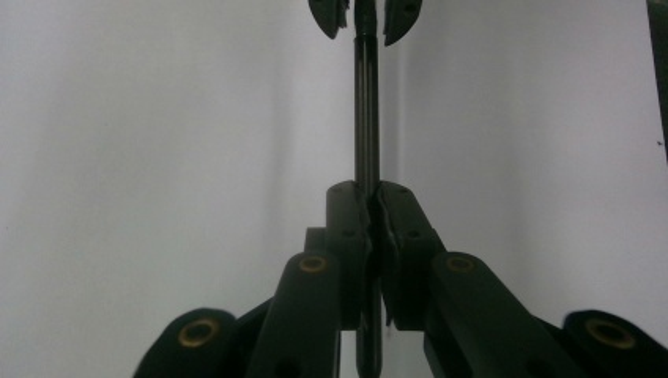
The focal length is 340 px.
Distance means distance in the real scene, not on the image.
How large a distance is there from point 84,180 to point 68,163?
13 millimetres

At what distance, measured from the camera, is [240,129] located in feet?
0.546

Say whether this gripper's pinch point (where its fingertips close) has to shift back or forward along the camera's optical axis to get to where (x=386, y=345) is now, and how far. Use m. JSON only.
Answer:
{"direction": "forward", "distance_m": 0.022}

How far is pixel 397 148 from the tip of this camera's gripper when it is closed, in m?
0.059

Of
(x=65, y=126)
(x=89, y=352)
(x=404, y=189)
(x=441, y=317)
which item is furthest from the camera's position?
(x=65, y=126)

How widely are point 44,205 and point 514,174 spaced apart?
219 millimetres

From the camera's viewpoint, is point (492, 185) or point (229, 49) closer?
point (492, 185)

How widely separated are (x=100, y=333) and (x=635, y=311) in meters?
0.224

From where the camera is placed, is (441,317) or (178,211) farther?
(178,211)

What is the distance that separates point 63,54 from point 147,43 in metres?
0.045

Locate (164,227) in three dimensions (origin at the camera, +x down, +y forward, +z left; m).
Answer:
(0.017, 0.154, 0.077)

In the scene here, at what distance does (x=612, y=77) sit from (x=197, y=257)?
219 millimetres

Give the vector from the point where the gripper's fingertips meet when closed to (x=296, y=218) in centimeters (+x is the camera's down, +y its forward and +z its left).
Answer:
(0.5, 4.1, 2.6)

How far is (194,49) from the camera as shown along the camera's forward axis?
0.590 ft

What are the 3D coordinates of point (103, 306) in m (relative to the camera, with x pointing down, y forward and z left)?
(0.050, 0.145, 0.099)

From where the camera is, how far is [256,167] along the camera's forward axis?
0.161m

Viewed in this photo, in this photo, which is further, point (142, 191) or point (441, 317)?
point (142, 191)

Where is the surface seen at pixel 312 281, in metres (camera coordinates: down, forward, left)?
(0.017, 0.064, 0.004)

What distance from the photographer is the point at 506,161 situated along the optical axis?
0.524 feet

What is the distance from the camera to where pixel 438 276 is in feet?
0.218

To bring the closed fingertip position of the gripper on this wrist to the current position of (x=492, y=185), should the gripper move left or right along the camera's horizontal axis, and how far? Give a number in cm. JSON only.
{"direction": "right", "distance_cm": 6.3}

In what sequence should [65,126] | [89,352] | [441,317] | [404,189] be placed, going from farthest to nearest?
1. [65,126]
2. [89,352]
3. [404,189]
4. [441,317]

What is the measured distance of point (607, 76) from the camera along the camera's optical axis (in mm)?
172

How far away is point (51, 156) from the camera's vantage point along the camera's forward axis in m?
0.165

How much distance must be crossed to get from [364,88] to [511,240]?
101mm

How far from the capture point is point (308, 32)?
7.13 inches

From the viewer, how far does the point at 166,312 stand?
5.67 inches
